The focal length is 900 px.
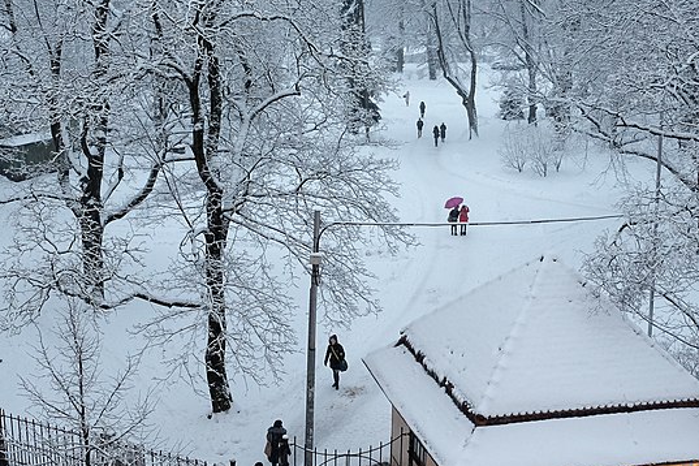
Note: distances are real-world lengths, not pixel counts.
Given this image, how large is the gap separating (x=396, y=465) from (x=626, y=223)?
738cm

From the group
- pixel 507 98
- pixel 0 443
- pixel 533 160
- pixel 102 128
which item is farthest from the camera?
pixel 507 98

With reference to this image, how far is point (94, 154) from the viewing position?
23465 mm

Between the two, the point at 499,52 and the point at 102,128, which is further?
the point at 499,52

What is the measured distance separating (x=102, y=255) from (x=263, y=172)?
4.31 m

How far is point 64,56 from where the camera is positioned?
2573 centimetres

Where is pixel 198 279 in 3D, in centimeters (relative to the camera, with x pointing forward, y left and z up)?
(2087, 356, -109)

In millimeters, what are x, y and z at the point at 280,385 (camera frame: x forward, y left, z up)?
(23252, 1817, -3997)

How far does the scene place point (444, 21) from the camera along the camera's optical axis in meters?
58.9

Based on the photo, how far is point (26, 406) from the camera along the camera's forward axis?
2082 centimetres

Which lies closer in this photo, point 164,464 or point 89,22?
point 164,464

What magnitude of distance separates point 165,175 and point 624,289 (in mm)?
11125

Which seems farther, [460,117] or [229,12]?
[460,117]

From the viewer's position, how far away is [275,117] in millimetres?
23039

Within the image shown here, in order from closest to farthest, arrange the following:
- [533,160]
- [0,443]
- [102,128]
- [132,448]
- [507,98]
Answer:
[132,448] → [0,443] → [102,128] → [533,160] → [507,98]

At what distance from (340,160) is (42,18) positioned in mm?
11296

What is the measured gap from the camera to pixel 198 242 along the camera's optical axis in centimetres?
2151

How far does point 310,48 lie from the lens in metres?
20.4

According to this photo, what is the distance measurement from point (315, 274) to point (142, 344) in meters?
7.91

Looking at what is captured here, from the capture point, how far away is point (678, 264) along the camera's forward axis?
63.3 feet

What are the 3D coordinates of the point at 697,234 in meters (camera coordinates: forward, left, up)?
(18.84, -7.13, -0.05)

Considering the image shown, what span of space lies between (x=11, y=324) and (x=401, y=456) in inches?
402

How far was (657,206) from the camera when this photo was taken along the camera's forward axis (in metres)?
20.0
